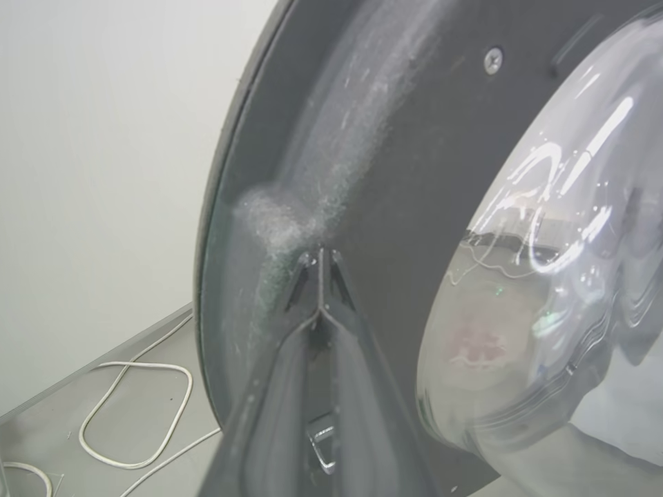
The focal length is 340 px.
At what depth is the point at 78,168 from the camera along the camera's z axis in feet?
2.007

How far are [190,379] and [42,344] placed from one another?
31.5 cm

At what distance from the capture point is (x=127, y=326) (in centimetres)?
79.6

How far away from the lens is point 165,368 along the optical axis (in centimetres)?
84.5

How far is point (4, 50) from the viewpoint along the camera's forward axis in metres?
0.482

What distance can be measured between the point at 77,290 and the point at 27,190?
0.224 m

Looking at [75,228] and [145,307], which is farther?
[145,307]

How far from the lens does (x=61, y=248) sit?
2.122 feet

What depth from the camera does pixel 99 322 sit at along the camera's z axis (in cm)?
74.9

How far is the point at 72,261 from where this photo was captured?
0.669 m

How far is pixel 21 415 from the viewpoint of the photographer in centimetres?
76.6

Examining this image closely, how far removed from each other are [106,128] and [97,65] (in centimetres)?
10.7

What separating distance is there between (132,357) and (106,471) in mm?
301

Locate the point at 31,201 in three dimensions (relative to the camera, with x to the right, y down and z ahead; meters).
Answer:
(-0.542, -0.084, 0.589)

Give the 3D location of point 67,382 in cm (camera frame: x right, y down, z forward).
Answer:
(-60.6, 30.9, 76.0)

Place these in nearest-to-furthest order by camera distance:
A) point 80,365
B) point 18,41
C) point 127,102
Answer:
point 18,41 → point 127,102 → point 80,365

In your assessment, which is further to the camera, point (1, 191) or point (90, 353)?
point (90, 353)

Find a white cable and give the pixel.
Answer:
[129, 413]
